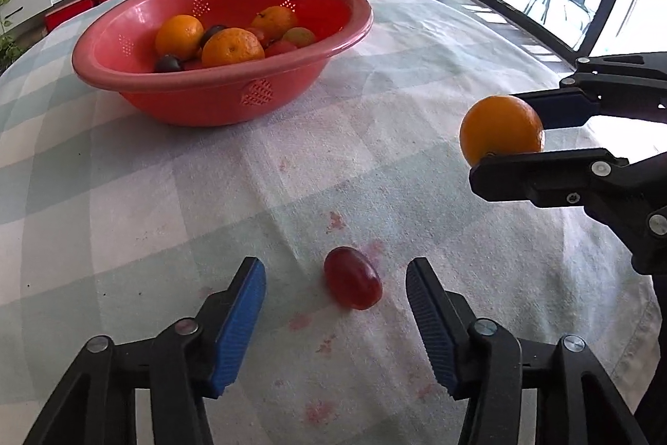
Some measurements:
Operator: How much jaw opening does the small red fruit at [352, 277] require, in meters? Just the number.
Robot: 0.021
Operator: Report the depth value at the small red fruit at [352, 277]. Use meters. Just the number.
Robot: 0.119
